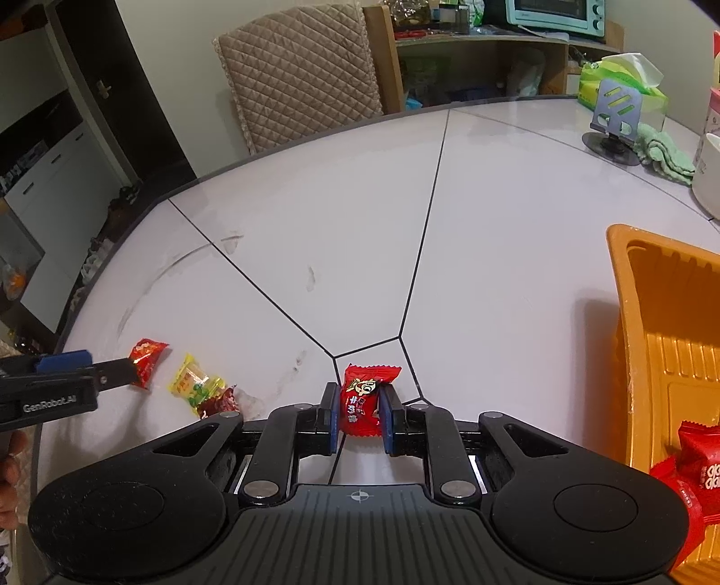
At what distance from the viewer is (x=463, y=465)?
65 millimetres

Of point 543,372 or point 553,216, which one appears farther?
point 553,216

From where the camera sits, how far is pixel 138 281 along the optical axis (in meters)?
0.321

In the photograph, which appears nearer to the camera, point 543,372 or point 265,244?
point 543,372

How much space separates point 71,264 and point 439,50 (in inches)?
94.67

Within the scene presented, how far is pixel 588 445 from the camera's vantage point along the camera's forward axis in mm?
150

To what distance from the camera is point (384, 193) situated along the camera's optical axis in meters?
0.317

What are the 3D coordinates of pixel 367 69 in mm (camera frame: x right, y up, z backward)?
(22, 712, -812)

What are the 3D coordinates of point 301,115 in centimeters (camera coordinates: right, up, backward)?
(-17.8, 59.2, -89.2)

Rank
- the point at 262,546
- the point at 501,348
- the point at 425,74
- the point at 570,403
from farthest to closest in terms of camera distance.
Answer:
the point at 425,74, the point at 501,348, the point at 570,403, the point at 262,546

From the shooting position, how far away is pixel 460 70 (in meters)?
1.034

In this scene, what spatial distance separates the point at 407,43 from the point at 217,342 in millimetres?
849

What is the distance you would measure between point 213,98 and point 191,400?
120.9cm

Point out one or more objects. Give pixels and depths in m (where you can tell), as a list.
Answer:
- white table (360,225): 0.293 m
- red wrapper (362,403): 0.137 m
- orange tray (666,315)

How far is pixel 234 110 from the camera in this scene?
1032 mm

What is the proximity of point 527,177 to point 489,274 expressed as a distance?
0.150 m

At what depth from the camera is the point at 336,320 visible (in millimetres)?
237

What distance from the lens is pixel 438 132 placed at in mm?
381
